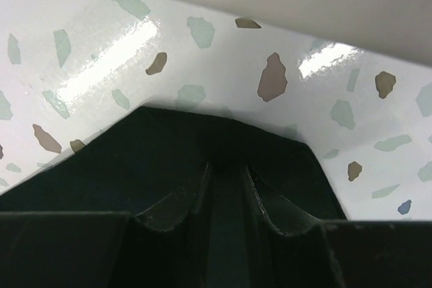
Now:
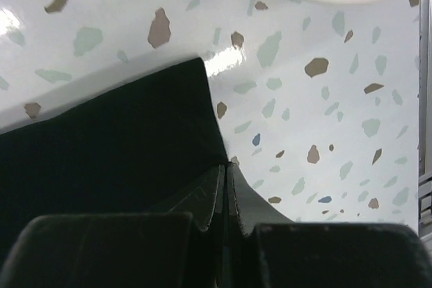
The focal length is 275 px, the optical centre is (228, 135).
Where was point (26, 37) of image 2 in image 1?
[131, 101]
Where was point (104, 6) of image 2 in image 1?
[205, 60]
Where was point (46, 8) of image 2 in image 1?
[147, 70]
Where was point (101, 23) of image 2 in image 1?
[203, 79]
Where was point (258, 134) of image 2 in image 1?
[408, 201]
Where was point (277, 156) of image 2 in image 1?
out of view
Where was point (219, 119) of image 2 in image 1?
[350, 181]
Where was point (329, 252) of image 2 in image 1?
on the gripper
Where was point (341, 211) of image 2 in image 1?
out of view
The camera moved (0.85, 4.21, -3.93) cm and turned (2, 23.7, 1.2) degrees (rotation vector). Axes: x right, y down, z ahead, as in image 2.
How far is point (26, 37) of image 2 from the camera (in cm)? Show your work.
Same point in image 1: (131, 101)
Lens distortion: small
Without the rotation = (131, 101) rotated by (-2, -23.7, -1.2) degrees = (-30, 106)
Parallax in y = 106 - 37 = 69 px
Pixels from centre = 106 - 135 = -29 px
Depth = (focal length * move down - pixels from centre * move ahead) / parallax = (275 * 4.21 - (-29) * (-3.93)) / 69 = (1157.75 - 113.97) / 69 = 1043.78 / 69 = 15.1 cm
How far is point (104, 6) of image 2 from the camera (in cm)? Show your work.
Same point in image 1: (205, 60)
Lens distortion: small
Without the rotation = (205, 60) rotated by (-2, -23.7, -1.2) degrees = (78, 63)
Parallax in y = 63 - 6 = 57 px
Pixels from centre = 63 - 135 = -72 px
Depth = (focal length * move down - pixels from centre * move ahead) / parallax = (275 * 4.21 - (-72) * (-3.93)) / 57 = (1157.75 - 282.96) / 57 = 874.79 / 57 = 15.3 cm
